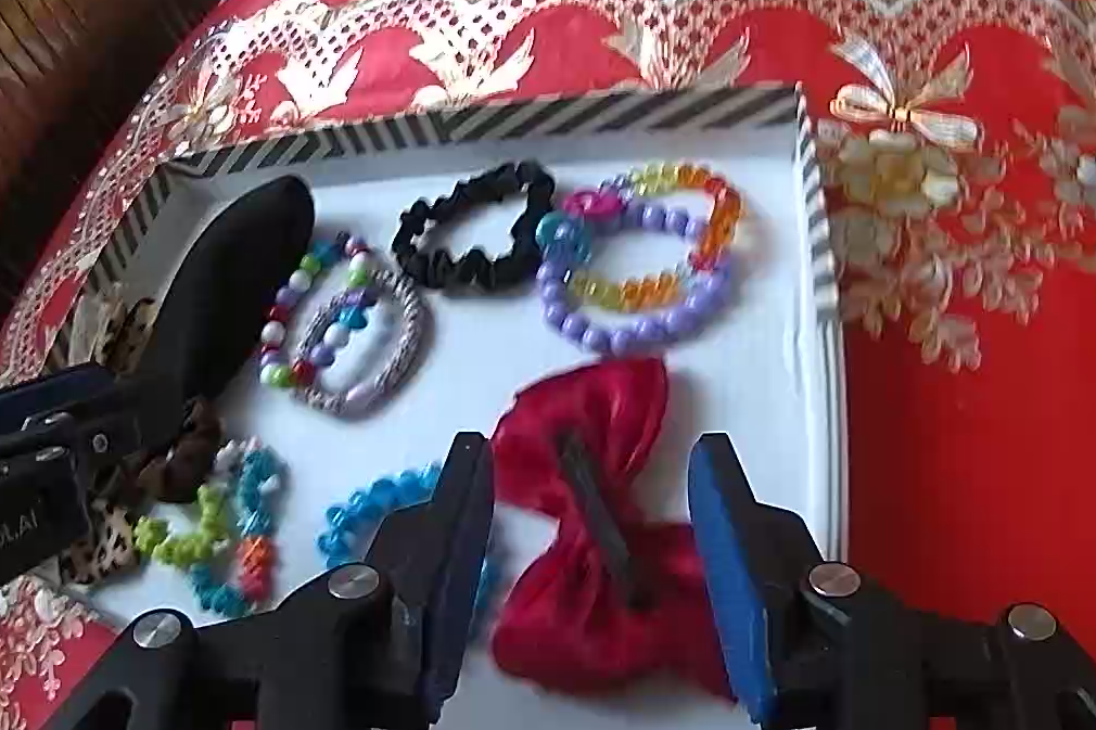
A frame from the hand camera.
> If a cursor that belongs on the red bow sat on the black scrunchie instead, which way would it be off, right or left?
left
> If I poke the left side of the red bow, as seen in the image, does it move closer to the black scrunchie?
no
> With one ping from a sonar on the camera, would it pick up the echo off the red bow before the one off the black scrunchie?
yes
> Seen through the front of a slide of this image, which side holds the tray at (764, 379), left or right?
right
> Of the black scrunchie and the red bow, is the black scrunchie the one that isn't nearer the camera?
yes
